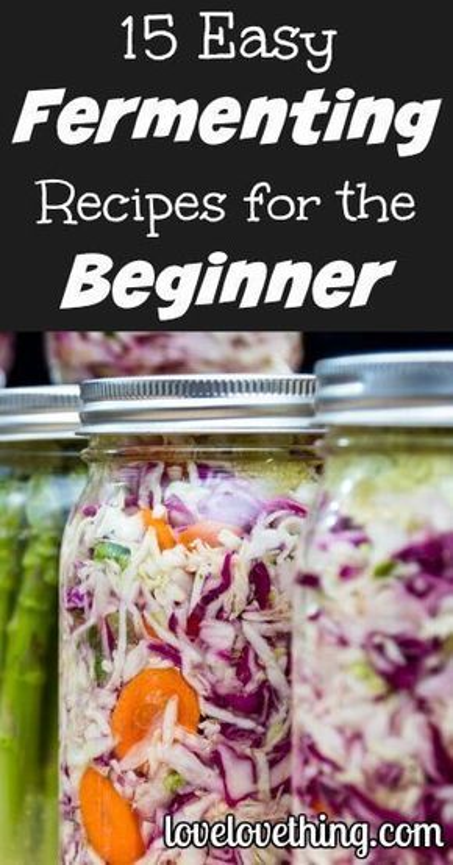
wondering how long the metal jar lid @ <197, 403> is
Use inches. Leave out the unit.
Answer: 3.1
I want to know how far the sliced carrot @ <110, 822> is from the camera. Use inches. Leave out the unit.
Answer: 28.5
How far is the metal jar lid @ <197, 403> from where the picture was taken in inches? Leave out the unit.
Answer: 28.6
